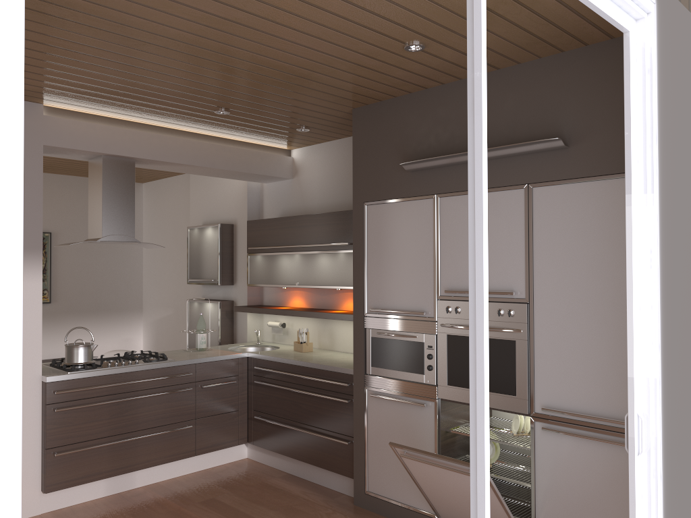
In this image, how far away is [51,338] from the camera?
6.76 metres

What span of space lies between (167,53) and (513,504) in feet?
10.9

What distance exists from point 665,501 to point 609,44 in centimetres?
205

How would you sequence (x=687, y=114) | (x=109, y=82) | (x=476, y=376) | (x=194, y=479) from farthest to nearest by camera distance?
(x=194, y=479), (x=109, y=82), (x=687, y=114), (x=476, y=376)

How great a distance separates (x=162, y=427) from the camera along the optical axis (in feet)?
14.6

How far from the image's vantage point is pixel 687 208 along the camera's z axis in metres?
2.51

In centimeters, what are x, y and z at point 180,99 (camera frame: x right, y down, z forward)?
(-107, -103, 387)

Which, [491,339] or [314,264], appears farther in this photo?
[314,264]

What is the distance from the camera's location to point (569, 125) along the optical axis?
302cm

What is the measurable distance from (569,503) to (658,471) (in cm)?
91

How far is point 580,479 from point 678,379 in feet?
2.83

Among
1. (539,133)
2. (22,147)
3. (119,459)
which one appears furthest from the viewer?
(119,459)

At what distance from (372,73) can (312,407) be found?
242 cm

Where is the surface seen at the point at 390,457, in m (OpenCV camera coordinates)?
(0.29, 1.28, 3.85)

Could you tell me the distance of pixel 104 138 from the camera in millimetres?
4256

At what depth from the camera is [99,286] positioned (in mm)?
7158

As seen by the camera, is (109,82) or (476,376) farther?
(109,82)

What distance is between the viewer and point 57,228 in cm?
683

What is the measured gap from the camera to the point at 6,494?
707mm

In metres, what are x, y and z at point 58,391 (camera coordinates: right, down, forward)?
(-1.88, 0.87, 3.91)

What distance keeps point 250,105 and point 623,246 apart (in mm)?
2483

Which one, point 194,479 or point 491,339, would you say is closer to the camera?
point 491,339

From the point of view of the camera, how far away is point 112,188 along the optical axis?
4367 millimetres
